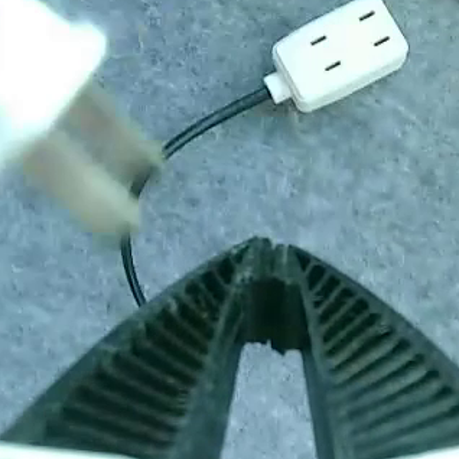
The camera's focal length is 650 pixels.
What does the plug at [350, 46] measure across? I need it in metres. -> Approximately 0.033 meters.
Need the plug at [350, 46]'s length. I need it in metres. -> I'd say 0.057 meters.
